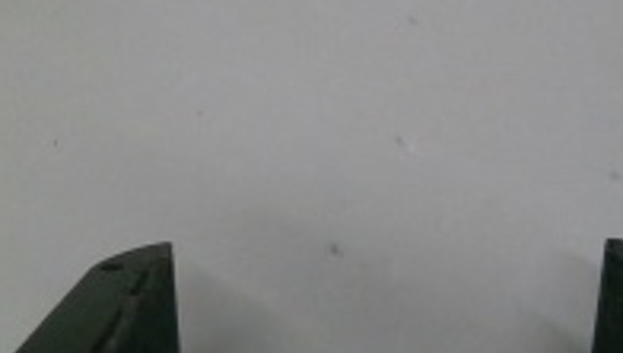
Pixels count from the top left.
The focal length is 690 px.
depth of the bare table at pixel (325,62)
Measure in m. 0.167 metres
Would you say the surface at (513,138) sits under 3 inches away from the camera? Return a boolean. false
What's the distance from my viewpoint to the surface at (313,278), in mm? 135 millimetres
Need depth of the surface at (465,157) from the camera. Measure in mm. 150 millimetres
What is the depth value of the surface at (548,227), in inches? 5.5 inches
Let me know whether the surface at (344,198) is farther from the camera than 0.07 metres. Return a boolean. true
